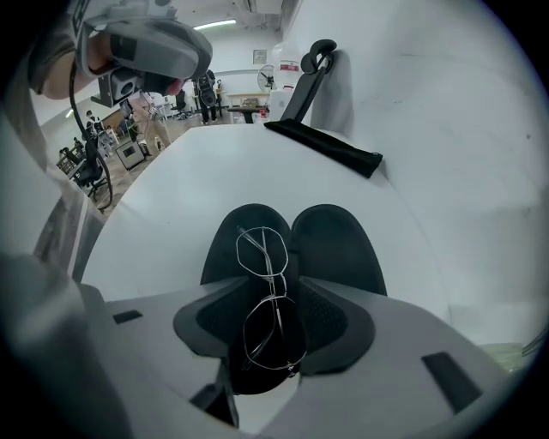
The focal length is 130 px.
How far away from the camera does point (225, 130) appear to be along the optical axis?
1.176 feet

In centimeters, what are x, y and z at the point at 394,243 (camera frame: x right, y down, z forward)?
(19.0, 4.3, 16.3)

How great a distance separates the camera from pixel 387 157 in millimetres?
258

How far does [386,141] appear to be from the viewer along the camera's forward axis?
0.819 ft

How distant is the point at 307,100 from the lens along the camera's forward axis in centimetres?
40.6

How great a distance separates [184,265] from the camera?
0.401 ft

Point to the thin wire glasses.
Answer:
[262, 251]

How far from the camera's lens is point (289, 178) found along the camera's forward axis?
22.8 cm

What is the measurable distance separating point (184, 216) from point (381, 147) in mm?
471

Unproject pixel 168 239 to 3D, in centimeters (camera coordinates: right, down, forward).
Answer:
(-13.7, 2.9, 13.7)

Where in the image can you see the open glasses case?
(335, 249)

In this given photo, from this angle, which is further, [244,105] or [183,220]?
[244,105]

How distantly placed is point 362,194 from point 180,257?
0.308 meters

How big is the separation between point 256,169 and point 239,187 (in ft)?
0.194

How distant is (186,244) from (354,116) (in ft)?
1.945

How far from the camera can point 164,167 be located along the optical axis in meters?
0.228

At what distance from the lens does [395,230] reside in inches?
7.03

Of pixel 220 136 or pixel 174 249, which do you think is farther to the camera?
pixel 220 136
